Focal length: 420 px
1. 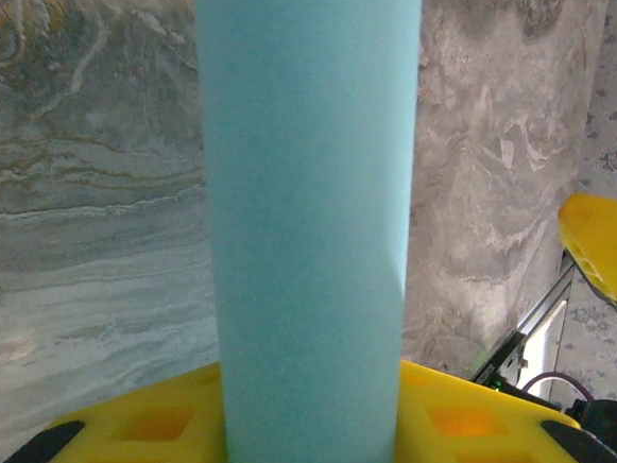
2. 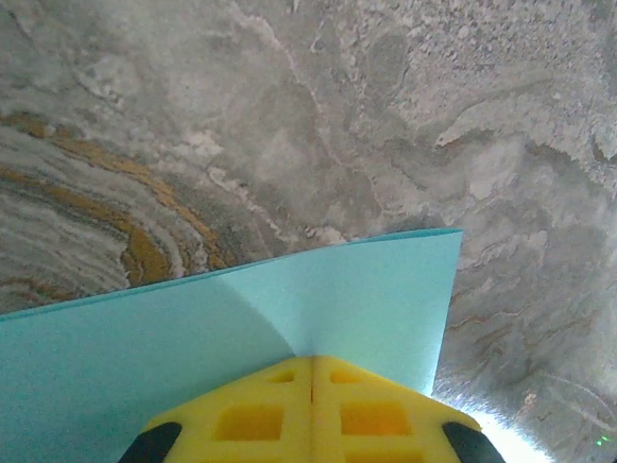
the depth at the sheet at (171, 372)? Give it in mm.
74 mm
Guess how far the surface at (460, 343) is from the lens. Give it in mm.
131 mm
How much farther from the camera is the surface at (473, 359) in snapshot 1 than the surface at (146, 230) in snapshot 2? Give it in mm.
311 mm
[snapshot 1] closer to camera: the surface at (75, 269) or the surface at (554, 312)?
the surface at (75, 269)
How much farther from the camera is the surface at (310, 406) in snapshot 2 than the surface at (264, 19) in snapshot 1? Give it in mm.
25 mm
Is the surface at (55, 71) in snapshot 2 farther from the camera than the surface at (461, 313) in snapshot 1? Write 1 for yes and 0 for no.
0
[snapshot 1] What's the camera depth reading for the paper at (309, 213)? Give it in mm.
48 mm
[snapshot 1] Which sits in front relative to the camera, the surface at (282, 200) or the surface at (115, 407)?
the surface at (282, 200)
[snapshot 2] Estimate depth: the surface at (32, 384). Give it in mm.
62 mm
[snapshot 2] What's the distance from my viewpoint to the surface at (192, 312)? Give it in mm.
73 mm
